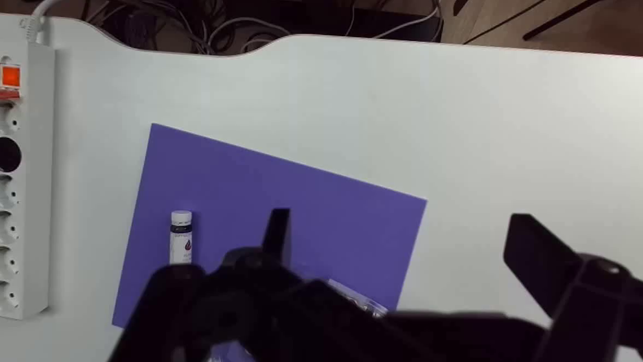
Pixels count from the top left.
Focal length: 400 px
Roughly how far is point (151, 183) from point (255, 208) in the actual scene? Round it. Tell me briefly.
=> That's roughly 5 in.
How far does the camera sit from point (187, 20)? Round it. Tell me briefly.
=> Looks like 48 in.
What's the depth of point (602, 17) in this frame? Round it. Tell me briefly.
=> Estimated at 44 in.
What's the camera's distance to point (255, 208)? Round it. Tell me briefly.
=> It's roughly 18 in from the lens.
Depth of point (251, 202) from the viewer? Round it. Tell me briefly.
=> Approximately 18 in.
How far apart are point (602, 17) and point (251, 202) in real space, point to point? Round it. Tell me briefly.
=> Around 47 in, point to point.
